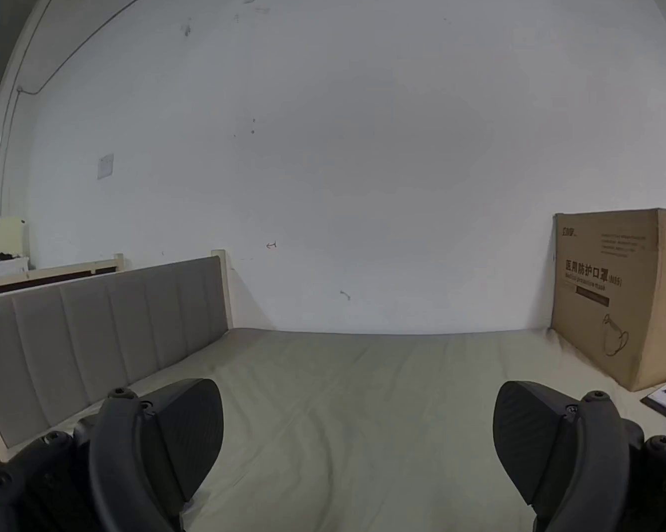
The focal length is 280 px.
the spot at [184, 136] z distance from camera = 4.4 feet
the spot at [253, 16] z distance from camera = 3.8 feet
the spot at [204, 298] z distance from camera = 3.8 feet
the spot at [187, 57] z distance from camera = 4.3 feet
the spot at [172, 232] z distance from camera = 4.7 feet
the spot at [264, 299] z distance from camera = 4.3 feet
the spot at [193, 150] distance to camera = 4.4 feet
